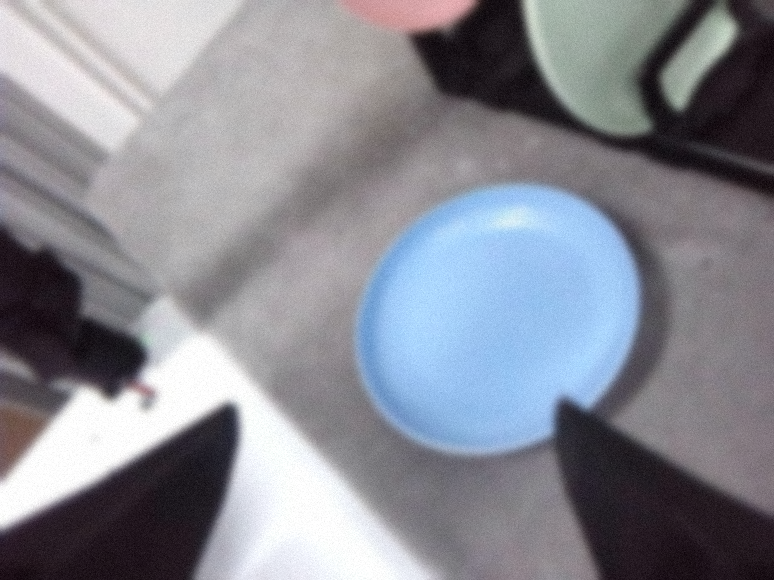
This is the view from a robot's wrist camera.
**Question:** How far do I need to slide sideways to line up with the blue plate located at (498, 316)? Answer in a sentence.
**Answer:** To be in line with the blue plate located at (498, 316), the fingertips should slide 71 millimeters right.

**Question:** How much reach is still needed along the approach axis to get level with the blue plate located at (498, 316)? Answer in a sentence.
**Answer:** The blue plate located at (498, 316) lies ahead of the gripper tips, along the gripper axis, by 245 millimeters.

